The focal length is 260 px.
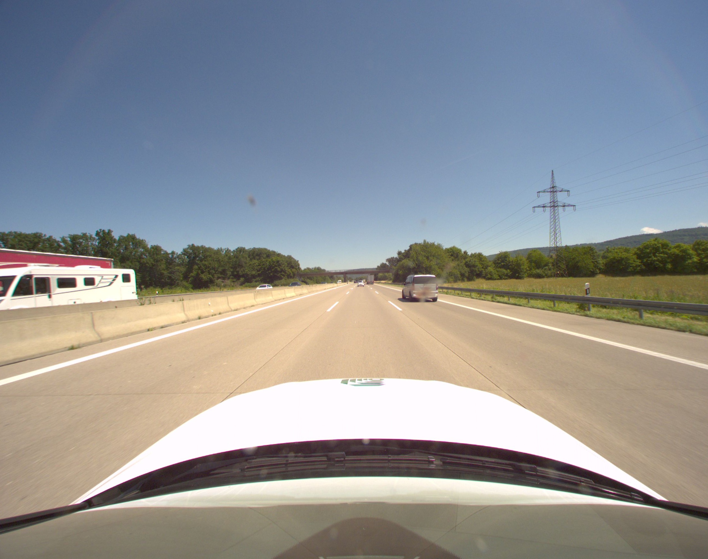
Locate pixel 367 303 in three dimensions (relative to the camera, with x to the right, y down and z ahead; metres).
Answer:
(0.60, 1.68, 17.89)

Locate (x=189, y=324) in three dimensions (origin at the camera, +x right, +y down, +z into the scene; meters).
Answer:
(-6.20, 1.69, 9.68)

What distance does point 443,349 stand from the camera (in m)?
5.70

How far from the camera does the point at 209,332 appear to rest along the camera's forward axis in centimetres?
802

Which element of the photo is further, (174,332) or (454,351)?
(174,332)

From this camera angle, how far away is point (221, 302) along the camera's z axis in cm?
1342

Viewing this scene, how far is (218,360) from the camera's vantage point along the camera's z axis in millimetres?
5169

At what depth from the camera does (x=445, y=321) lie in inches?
378

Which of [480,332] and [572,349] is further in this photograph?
[480,332]

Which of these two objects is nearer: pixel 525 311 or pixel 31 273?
pixel 525 311

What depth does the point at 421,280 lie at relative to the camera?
55.8 ft

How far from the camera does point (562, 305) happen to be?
1396 cm

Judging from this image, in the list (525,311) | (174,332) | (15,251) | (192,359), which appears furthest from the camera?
(15,251)

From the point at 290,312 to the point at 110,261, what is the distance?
18.0 metres

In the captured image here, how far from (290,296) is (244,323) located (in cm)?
1613

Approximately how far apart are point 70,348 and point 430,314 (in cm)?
1120

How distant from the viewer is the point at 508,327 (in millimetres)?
8079

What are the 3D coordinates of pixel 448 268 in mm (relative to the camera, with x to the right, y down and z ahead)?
(26422, -2617, 78371)

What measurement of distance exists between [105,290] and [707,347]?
82.8 feet

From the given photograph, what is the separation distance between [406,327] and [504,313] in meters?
5.69

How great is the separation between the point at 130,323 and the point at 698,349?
46.6 ft

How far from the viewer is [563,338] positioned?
661cm

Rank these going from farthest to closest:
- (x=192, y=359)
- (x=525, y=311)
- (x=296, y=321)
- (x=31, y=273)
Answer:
(x=31, y=273) > (x=525, y=311) > (x=296, y=321) > (x=192, y=359)
